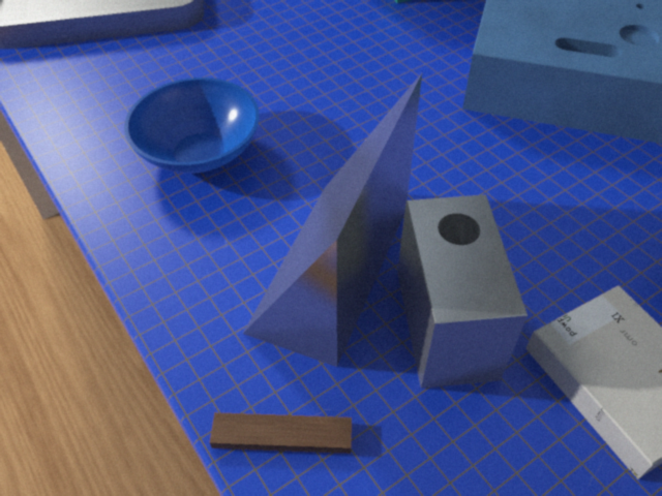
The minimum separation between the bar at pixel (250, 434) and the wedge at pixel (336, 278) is 31mm.
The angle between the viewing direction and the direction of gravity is 39°.
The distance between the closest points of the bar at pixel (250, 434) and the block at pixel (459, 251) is 41mm.
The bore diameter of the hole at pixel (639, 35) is 27mm.
